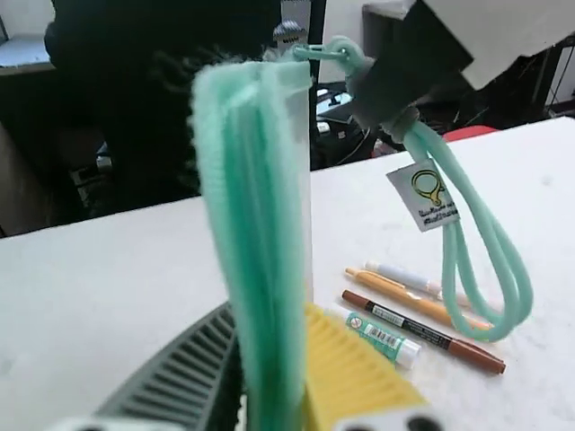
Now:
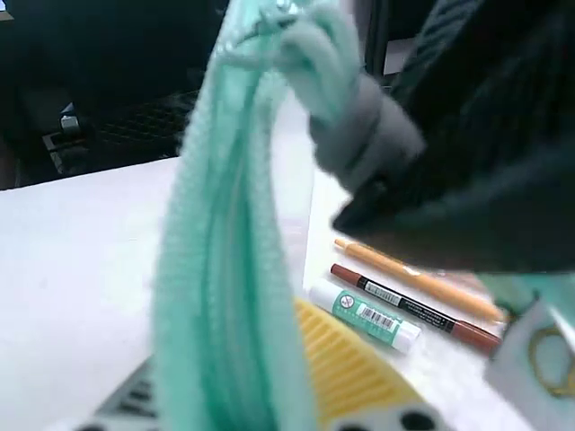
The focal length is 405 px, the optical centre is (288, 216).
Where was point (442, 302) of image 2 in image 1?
[440, 323]
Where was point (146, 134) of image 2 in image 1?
[172, 171]
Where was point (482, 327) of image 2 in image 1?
[475, 344]
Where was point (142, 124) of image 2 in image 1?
[168, 162]
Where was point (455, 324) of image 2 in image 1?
[451, 342]
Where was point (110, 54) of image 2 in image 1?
[141, 102]
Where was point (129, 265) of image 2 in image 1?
[166, 292]
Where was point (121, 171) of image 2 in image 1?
[155, 209]
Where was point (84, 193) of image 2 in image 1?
[124, 229]
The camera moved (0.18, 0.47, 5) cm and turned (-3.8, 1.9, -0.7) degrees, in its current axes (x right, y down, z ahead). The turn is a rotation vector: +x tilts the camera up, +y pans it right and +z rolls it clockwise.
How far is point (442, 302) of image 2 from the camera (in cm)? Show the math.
In image 1: (440, 323)
Lens distortion: small
Corrected for the turn = (440, 323) rotated by (3.8, -1.9, 0.7) degrees = (422, 295)
Disparity in x = 422 − 442 = -20 px
Pixels from centre = 422 − 288 = 134 px
Depth = (focal length × move right − pixels from centre × move ahead) ÷ disparity = (405 × 0.18 − 134 × 5) ÷ (-20) = (72.9 − 670) ÷ (-20) = -597.1 ÷ (-20) = 29.9 cm
